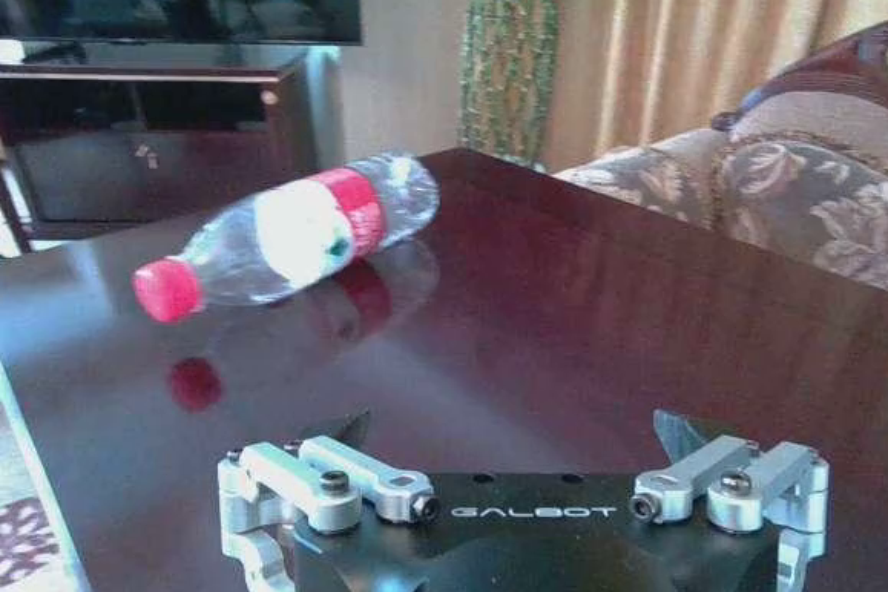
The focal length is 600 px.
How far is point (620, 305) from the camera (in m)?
0.373
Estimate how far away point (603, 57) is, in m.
2.386
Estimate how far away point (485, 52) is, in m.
1.909
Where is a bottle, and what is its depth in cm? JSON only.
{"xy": [298, 232], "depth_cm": 35.8}
